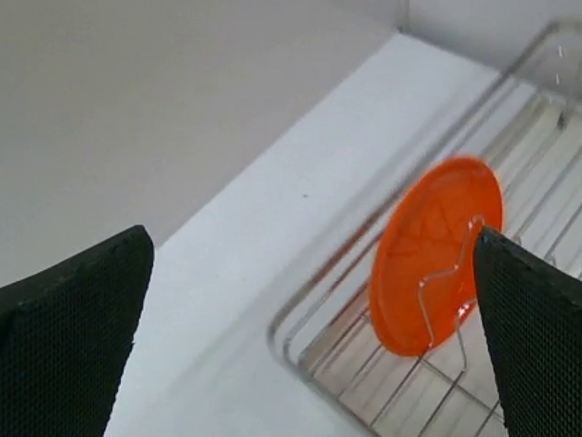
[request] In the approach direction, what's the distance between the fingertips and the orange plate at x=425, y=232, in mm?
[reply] 124 mm.
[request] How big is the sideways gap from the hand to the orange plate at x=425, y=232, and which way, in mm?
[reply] 69 mm right.
